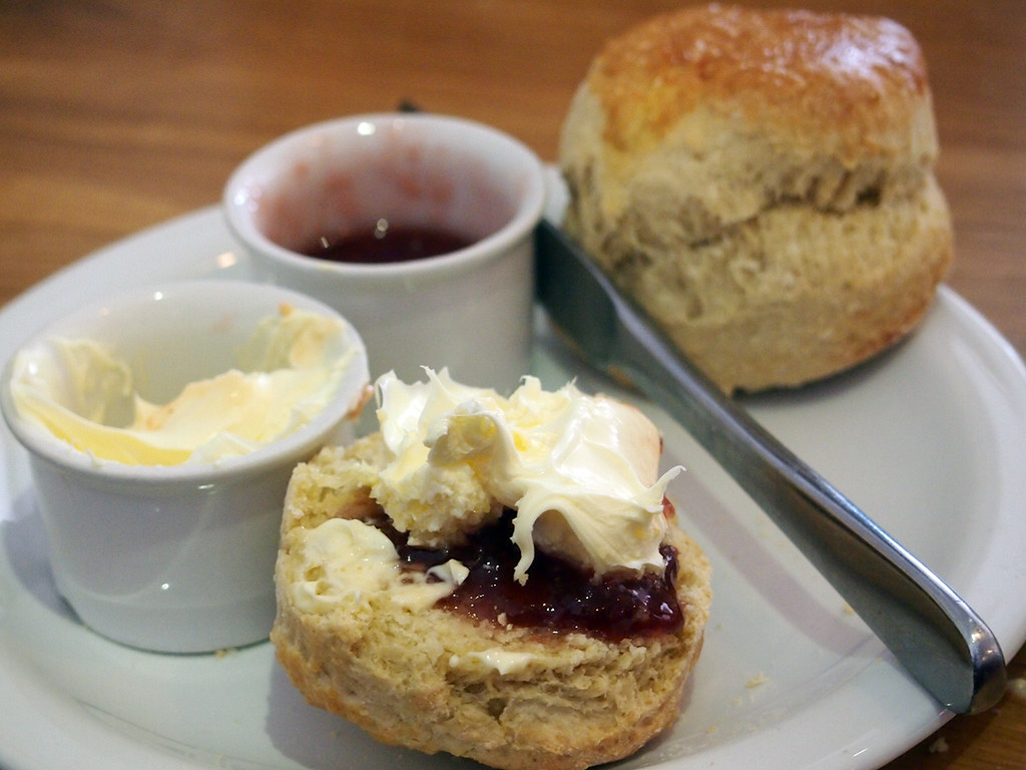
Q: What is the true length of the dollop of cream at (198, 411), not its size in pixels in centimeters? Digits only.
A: 5.9
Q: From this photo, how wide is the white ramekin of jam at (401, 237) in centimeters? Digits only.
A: 6.9
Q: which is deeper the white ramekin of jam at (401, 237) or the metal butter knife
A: white ramekin of jam
